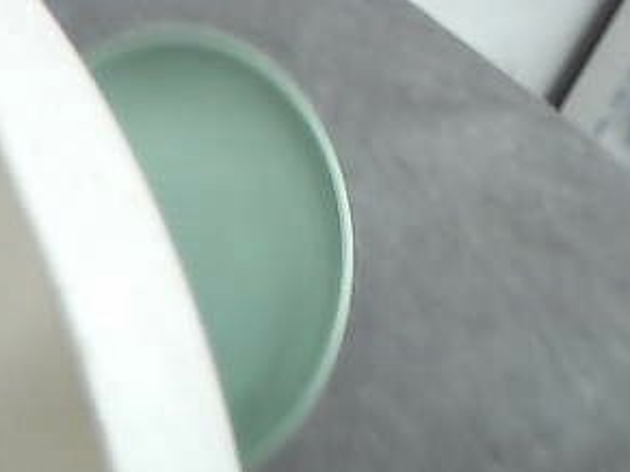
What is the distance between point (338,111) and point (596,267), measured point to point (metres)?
0.231 m.
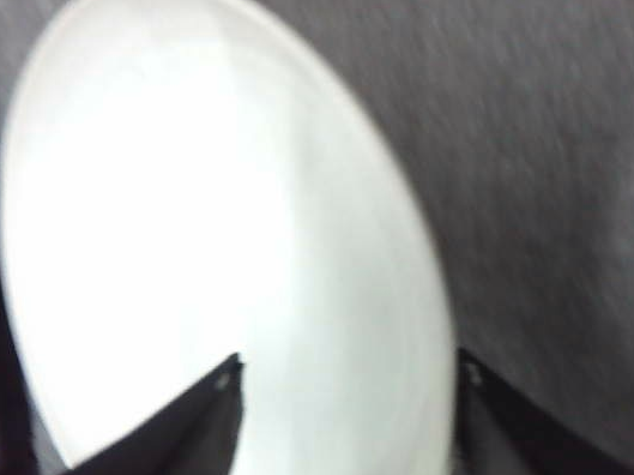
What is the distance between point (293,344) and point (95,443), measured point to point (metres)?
0.126 m.
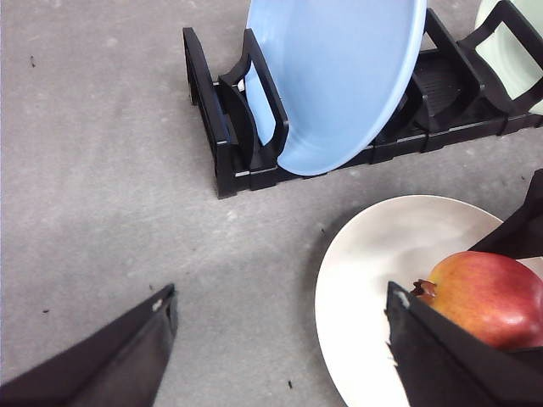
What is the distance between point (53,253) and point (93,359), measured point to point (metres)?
0.257 m.
